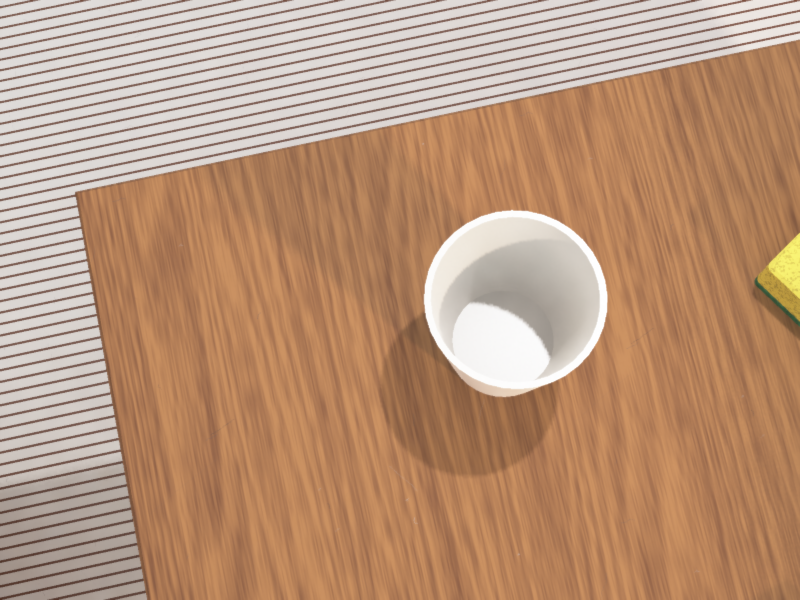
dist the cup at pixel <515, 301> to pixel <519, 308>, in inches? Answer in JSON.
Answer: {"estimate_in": 0.2}
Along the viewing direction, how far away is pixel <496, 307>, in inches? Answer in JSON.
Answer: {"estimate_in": 32.1}
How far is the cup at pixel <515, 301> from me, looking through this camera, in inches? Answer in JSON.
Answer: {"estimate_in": 32.2}
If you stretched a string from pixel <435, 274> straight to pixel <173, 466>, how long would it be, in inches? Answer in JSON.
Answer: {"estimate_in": 7.5}
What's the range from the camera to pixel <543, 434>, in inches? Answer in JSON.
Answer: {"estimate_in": 31.7}
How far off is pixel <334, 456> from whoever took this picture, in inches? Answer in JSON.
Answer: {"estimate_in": 31.6}
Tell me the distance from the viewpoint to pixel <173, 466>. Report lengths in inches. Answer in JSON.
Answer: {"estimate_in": 31.6}
